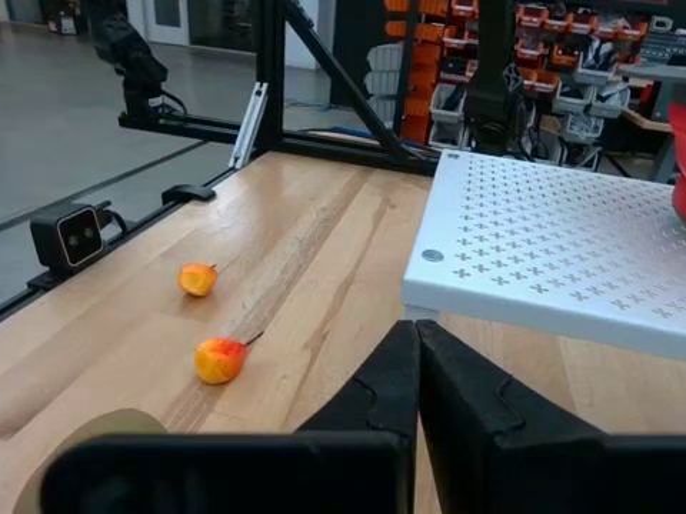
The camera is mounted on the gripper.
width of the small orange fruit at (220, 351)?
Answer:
3.1 cm
